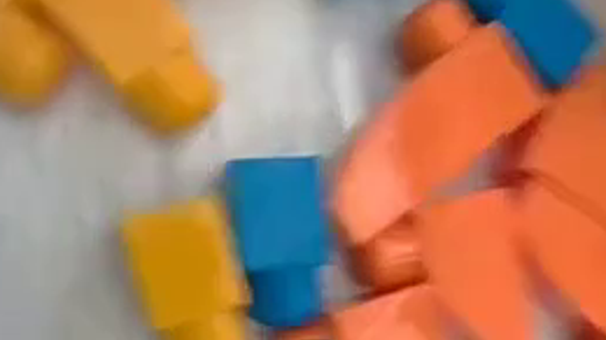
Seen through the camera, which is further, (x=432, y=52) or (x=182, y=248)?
(x=432, y=52)

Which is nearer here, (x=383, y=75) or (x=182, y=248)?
(x=182, y=248)

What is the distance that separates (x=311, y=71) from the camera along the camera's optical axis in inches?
12.06

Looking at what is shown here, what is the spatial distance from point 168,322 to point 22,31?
0.100 metres

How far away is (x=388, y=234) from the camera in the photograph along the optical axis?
0.272 metres

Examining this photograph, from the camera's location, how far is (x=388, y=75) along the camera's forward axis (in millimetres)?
311

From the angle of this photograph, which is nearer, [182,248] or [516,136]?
[182,248]

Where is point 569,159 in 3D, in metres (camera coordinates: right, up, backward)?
(0.104, 0.005, -0.287)

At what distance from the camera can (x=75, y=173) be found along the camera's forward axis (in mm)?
287

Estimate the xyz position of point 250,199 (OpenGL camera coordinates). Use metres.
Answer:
(-0.016, -0.010, -0.263)

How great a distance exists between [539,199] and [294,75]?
0.347 feet

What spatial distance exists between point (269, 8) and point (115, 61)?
2.71 inches

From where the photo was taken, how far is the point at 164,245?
257 millimetres

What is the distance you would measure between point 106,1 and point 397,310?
139 mm

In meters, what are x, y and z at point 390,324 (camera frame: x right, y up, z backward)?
(0.031, -0.055, -0.266)

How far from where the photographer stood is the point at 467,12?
301 mm

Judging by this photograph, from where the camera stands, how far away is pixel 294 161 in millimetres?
267

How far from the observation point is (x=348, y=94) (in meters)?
0.308

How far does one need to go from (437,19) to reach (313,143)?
6.7 centimetres

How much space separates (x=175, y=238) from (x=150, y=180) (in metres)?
0.040

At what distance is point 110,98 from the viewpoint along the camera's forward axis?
0.292 meters
